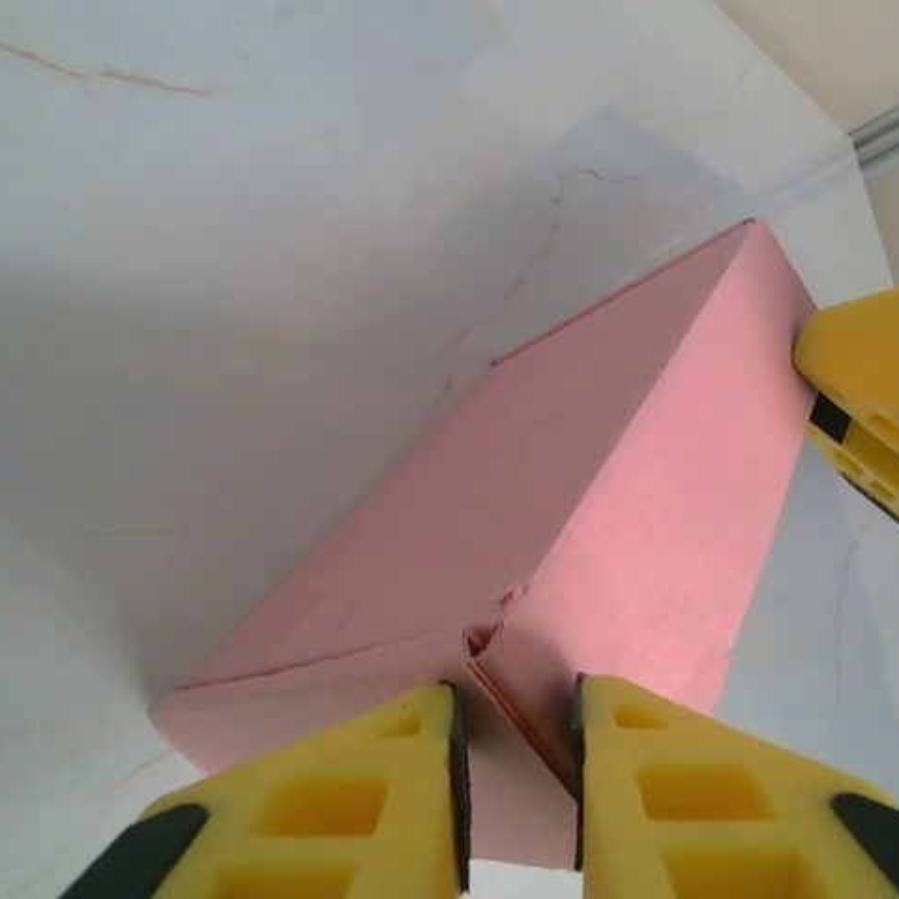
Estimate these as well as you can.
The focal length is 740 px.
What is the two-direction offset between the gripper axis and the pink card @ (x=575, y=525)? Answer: 0.9 cm right, 1.3 cm up
